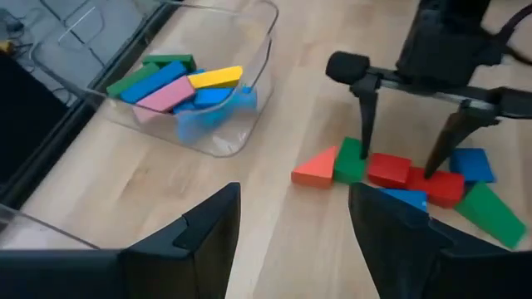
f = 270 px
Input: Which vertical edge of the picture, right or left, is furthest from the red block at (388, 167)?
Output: Left
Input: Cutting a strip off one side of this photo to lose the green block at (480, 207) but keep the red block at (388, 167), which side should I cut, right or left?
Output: Right
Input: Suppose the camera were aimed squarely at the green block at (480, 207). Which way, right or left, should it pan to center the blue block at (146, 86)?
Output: Left
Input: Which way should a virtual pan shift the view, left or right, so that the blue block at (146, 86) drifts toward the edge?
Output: Right
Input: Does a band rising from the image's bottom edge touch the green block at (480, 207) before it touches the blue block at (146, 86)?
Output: Yes
